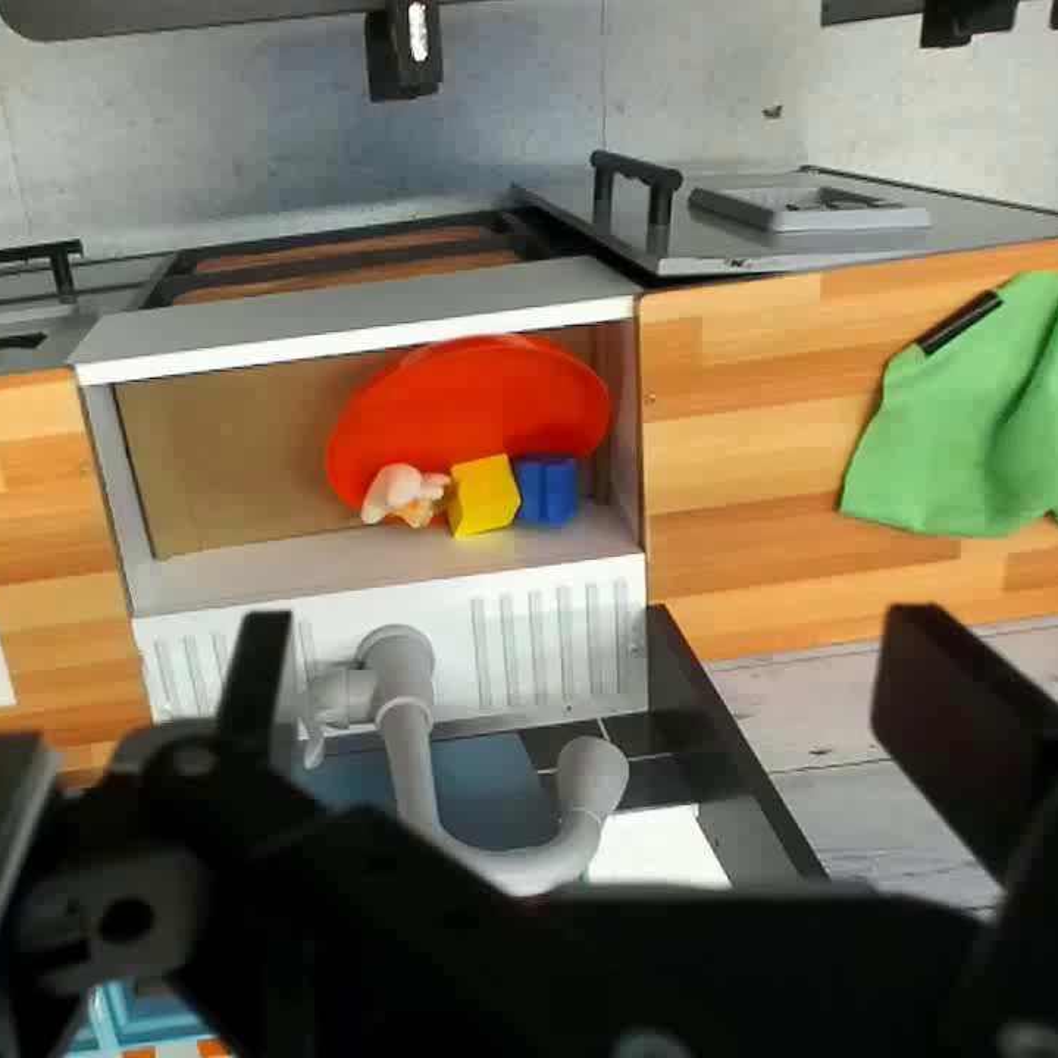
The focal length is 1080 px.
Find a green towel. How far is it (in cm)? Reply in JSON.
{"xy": [1013, 431], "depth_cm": 66.3}
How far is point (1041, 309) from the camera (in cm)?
64.1
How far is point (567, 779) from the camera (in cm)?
66.2
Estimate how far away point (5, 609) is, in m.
0.69
